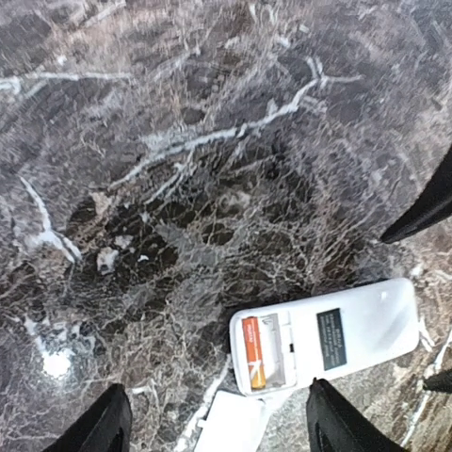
How far left or right should I steer the arm to line up with the battery @ (250, 324), in metres? Use a full sentence.
Answer:
The side offset from the fingertips to the battery @ (250, 324) works out to 0.019 m right.
if the hand moves 0.055 m straight ahead, does it still fall short of the battery @ (250, 324)
True or false?
Answer:
True.
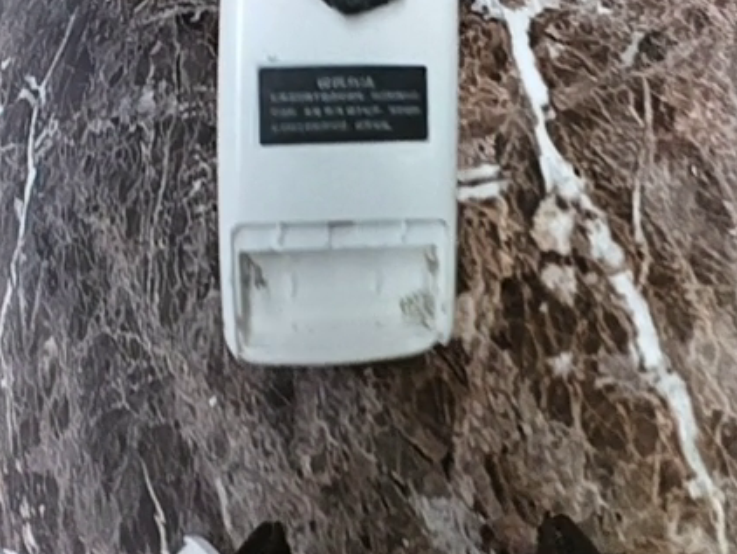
How far left or right should I steer the arm to line up with the black label @ (308, 103), in metres? Use a full sentence.
Answer:
The side offset from the fingertips to the black label @ (308, 103) works out to 0.022 m left.
if the hand moves 0.099 m straight ahead, does it still fall short of the black label @ (308, 103)
True or false?
Answer:
False.
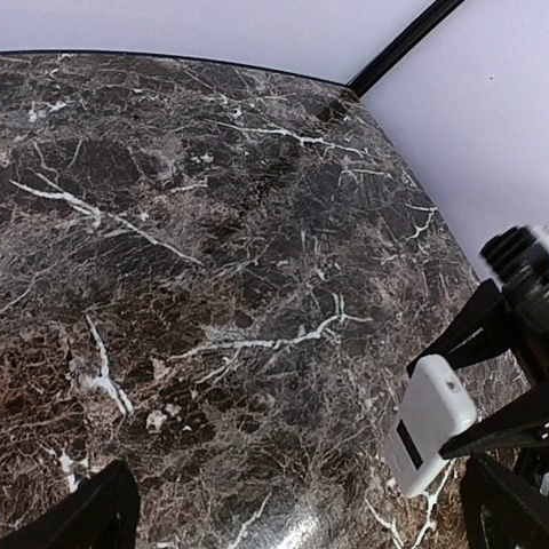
How far left or right should I steer the arm to line up with the white remote control @ (437, 411), in metres? Use a full sentence.
Answer:
The side offset from the fingertips to the white remote control @ (437, 411) works out to 0.080 m right.
if the hand moves 0.18 m straight ahead, does it still fall short of the white remote control @ (437, 411)
True or false?
Answer:
False.
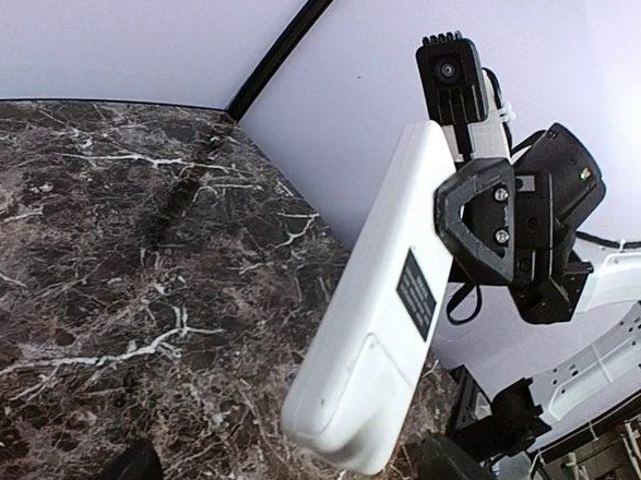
How far left or right should I steer the arm to line up with the black label, in metres? Use a full sentence.
Answer:
The side offset from the fingertips to the black label works out to 0.041 m right.
if the hand moves 0.02 m straight ahead, does it still fall short of the black label
True or false?
Answer:
True.
